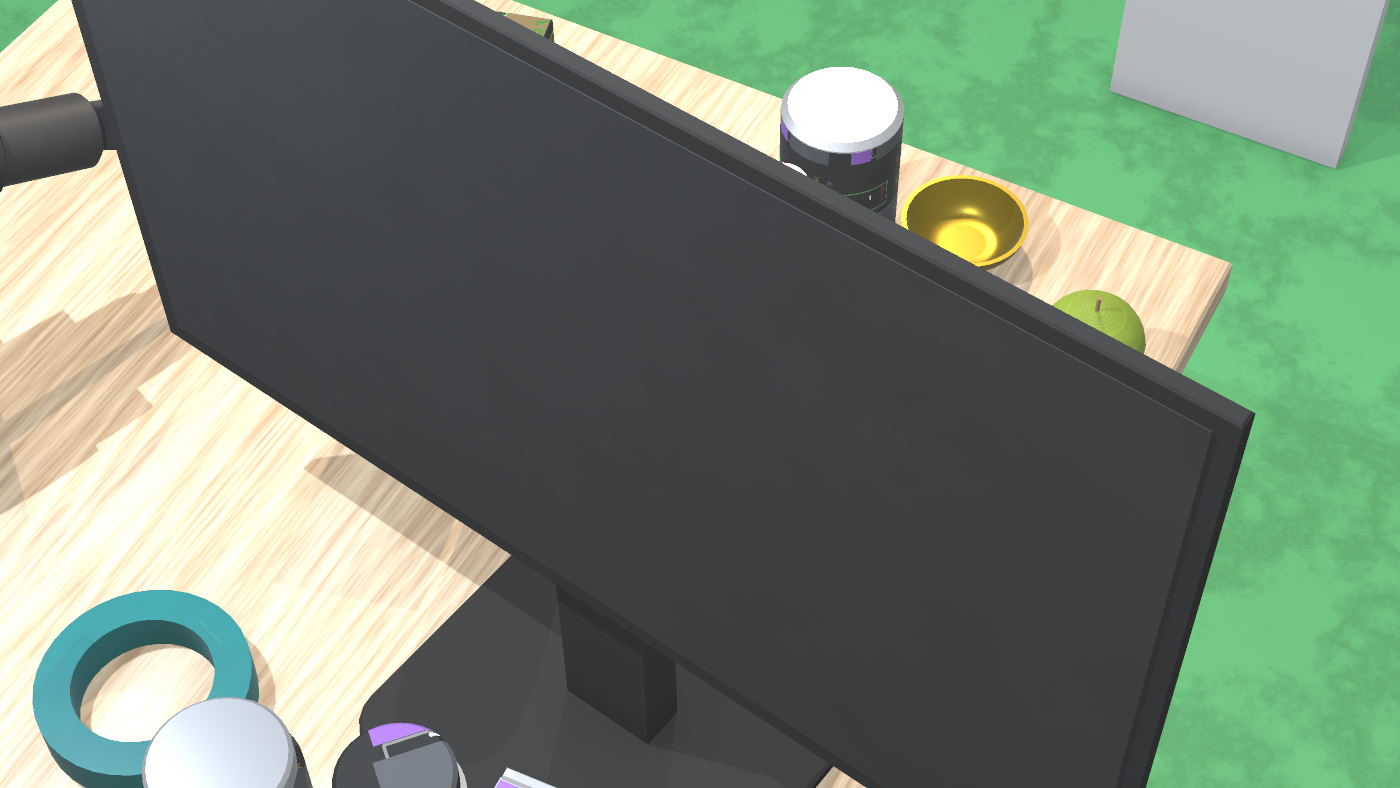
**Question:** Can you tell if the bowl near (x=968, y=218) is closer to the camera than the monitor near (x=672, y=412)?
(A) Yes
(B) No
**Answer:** (B)

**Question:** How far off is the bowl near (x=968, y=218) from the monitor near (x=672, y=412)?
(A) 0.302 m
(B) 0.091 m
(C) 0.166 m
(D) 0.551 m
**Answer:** (D)

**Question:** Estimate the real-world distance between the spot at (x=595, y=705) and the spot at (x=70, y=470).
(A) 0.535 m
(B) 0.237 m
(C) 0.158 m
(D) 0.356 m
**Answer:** (D)

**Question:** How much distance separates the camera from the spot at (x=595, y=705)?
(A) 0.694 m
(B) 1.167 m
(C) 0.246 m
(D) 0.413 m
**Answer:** (B)

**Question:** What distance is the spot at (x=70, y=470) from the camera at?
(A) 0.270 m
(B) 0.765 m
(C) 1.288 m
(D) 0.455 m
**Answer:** (C)

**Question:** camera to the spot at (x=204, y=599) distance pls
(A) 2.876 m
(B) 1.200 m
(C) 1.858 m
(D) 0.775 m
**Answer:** (B)

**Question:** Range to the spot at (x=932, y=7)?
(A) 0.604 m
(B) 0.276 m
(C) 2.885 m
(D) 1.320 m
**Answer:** (C)

